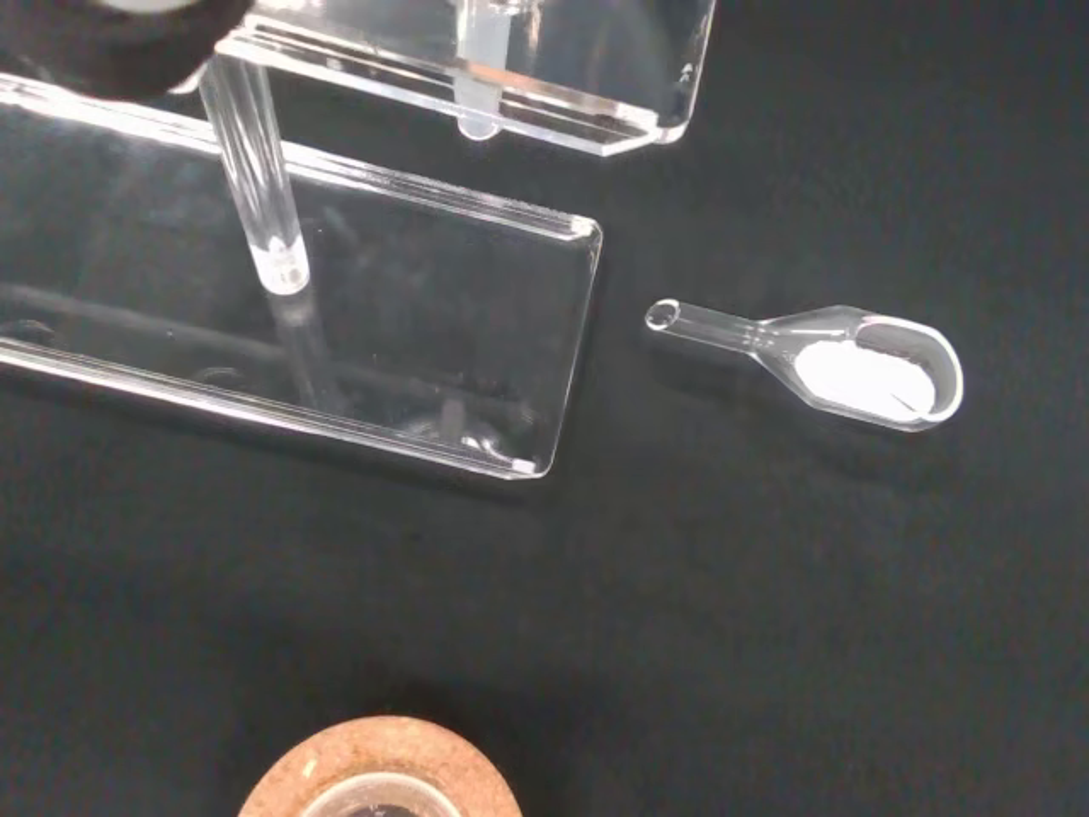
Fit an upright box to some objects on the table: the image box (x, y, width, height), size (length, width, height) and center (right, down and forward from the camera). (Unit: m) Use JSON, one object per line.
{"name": "glass weighing scoop", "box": [645, 300, 318, 132], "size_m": [0.103, 0.032, 0.022], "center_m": [0.087, -0.018, 0.344]}

